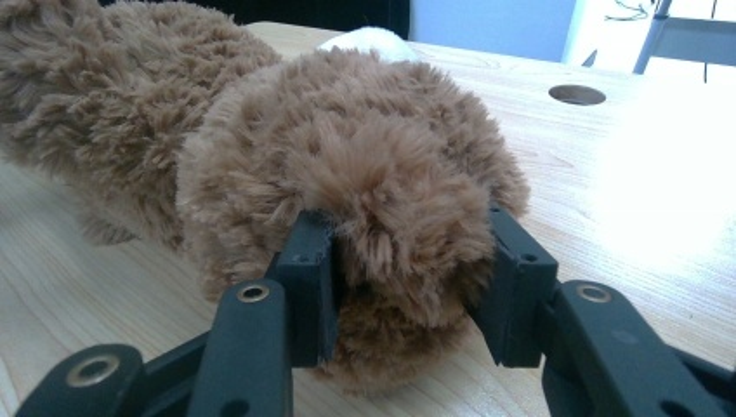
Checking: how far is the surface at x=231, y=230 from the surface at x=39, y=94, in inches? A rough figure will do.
Around 6 in.
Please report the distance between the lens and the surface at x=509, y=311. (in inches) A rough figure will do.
Around 3 in.
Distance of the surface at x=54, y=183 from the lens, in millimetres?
Around 286 mm.
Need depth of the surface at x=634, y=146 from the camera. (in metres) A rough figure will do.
Around 0.28 m.
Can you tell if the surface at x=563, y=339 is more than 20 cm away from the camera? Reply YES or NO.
NO.
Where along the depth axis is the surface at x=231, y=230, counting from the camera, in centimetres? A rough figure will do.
Around 10 cm.
